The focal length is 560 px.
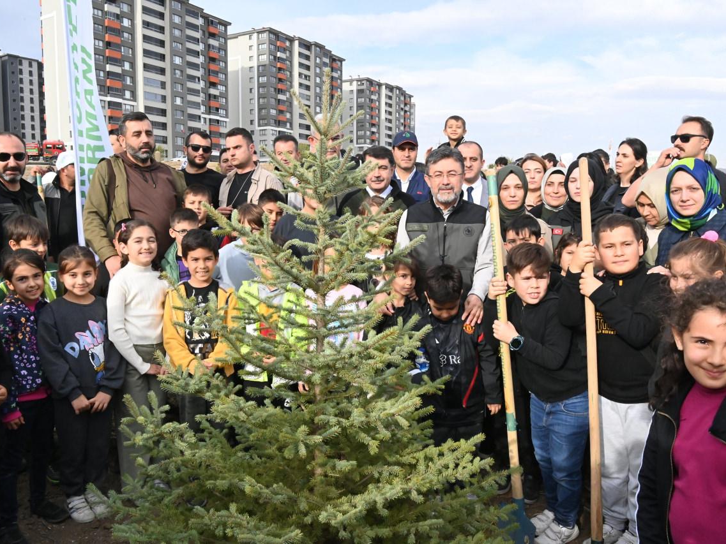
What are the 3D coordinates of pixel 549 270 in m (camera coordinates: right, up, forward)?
(1.51, 0.02, 4.54)

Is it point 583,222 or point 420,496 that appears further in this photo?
point 583,222

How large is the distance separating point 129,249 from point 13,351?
3.92 feet

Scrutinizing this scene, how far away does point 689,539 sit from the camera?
2462 millimetres

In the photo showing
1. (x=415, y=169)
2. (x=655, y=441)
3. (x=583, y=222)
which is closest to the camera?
(x=655, y=441)

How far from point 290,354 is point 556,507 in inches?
116

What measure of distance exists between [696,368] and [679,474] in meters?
0.50

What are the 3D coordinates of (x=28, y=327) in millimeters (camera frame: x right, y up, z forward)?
(-2704, -449, 4570)

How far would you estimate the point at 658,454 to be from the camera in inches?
102

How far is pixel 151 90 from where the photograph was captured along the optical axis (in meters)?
78.7

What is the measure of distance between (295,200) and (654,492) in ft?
15.0

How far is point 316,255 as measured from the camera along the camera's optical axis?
2520 mm

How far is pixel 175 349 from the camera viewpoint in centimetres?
468

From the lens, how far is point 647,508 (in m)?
2.66

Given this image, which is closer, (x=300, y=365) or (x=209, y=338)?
(x=300, y=365)

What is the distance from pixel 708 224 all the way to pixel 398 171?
4.15m

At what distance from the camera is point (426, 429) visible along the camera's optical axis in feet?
9.44

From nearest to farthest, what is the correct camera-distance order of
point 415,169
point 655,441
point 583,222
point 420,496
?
1. point 420,496
2. point 655,441
3. point 583,222
4. point 415,169

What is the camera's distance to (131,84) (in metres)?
76.4

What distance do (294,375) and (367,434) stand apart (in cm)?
40

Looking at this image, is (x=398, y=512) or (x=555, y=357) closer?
(x=398, y=512)

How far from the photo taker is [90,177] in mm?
6374

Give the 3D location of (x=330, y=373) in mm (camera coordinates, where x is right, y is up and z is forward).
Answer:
(-138, -433, 2398)
